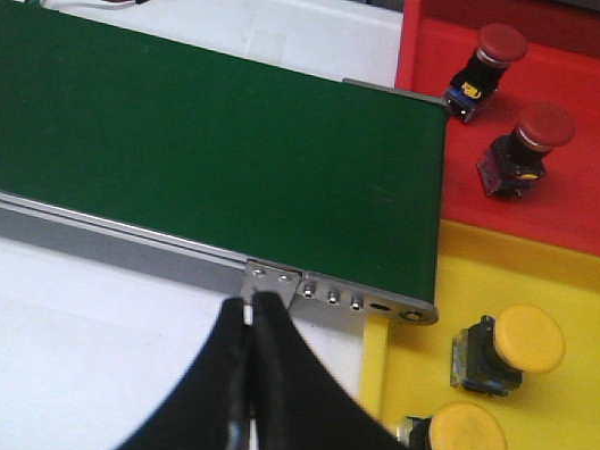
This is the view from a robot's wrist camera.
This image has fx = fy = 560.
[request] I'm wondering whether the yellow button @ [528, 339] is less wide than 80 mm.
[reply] yes
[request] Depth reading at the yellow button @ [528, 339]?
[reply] 305 mm, roughly.
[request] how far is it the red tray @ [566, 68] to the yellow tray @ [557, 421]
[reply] Roughly 322 mm in a straight line.
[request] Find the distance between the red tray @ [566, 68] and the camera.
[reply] Depth: 523 mm.
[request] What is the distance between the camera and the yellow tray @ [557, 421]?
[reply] Somewhere near 358 mm.
